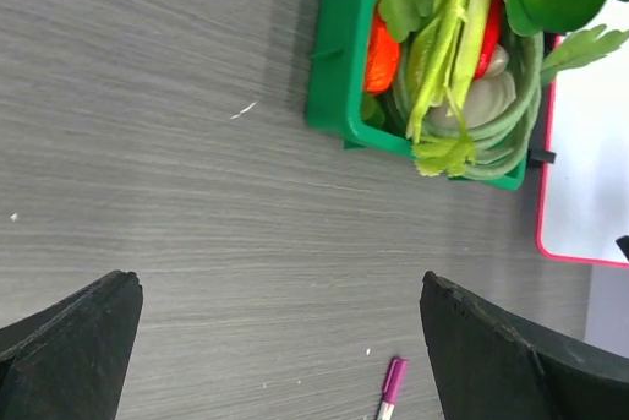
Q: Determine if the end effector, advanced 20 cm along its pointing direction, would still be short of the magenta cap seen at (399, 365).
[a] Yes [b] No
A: [b] No
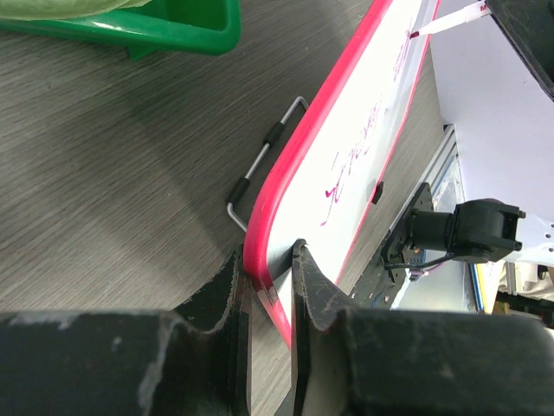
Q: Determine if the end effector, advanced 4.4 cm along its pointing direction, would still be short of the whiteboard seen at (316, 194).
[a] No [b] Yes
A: [a] No
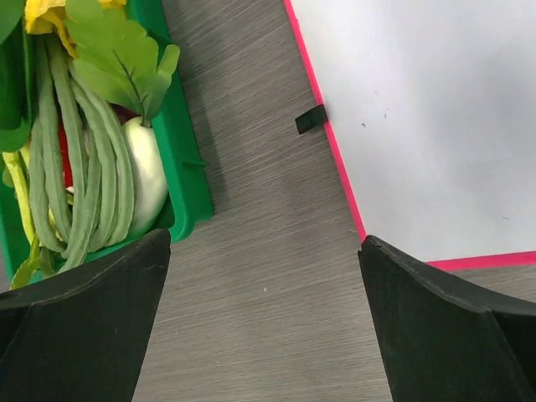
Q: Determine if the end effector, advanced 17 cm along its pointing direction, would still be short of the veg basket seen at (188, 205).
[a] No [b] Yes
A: [a] No
